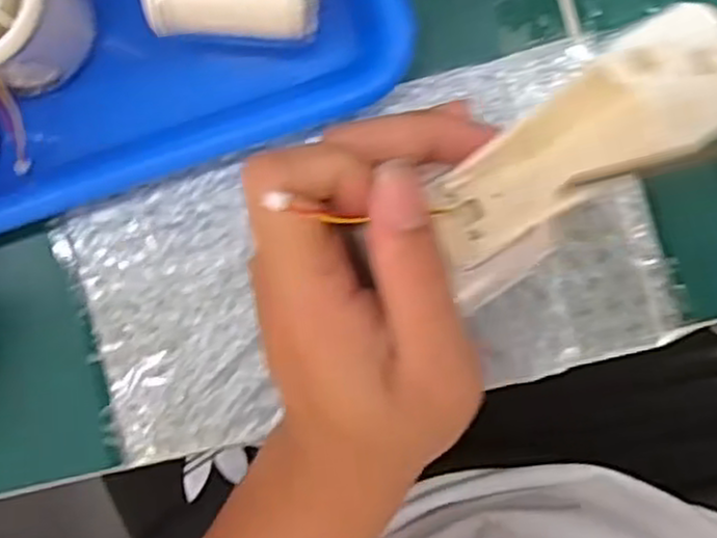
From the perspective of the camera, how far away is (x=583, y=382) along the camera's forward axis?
58.2 cm

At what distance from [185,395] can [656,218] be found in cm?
19.8

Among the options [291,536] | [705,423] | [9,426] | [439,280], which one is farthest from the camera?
[705,423]

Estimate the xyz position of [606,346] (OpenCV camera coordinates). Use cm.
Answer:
(9.4, 2.8, 30.6)

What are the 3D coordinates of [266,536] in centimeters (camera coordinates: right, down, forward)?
(-3.5, 9.7, 29.9)

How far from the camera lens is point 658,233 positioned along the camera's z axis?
30.2 centimetres

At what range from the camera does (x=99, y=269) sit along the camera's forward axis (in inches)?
12.48

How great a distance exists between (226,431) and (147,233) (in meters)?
0.086

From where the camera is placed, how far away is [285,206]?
0.211m

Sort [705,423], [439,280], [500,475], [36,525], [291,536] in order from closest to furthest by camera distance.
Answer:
[439,280] < [291,536] < [500,475] < [705,423] < [36,525]

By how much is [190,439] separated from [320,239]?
0.457ft

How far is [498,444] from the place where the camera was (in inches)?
23.71

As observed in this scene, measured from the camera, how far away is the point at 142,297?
1.039 ft

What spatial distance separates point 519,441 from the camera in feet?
1.968

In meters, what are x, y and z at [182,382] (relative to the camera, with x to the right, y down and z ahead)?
(-0.072, 0.045, 0.320)

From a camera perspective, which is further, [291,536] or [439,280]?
[291,536]

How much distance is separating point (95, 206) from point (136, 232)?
0.021 meters

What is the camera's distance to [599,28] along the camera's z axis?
0.298 metres

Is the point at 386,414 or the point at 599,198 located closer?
the point at 386,414

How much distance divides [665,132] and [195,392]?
0.222 meters

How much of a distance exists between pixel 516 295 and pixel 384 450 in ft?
0.277

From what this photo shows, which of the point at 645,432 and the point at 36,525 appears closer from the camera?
the point at 645,432

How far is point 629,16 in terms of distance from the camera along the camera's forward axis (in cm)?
29.5
